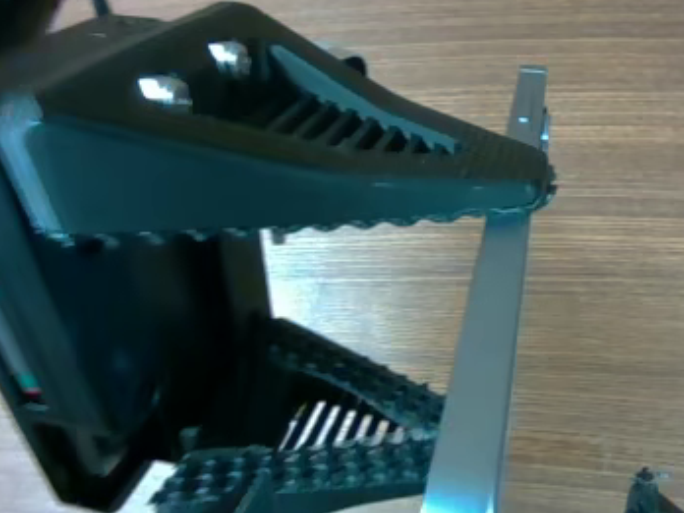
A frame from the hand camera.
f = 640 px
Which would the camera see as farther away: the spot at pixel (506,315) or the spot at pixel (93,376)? the spot at pixel (93,376)
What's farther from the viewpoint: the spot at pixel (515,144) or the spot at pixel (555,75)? the spot at pixel (555,75)
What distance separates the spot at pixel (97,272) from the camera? 12.7 cm
